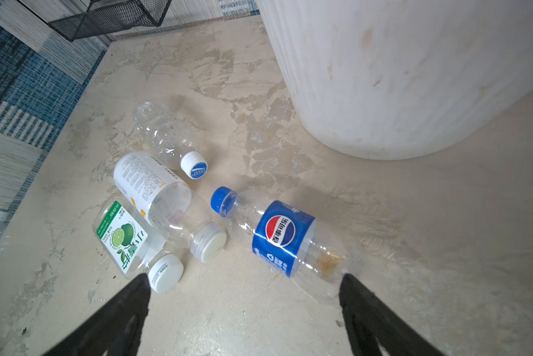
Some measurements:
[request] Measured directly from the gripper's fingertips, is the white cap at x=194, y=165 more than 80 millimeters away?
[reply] Yes.
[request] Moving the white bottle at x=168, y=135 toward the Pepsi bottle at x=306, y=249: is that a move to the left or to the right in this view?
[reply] Right.
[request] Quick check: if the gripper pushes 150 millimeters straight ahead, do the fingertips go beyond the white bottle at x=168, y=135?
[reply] No.
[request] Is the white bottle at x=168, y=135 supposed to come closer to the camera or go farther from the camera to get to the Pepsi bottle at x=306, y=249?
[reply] Closer.
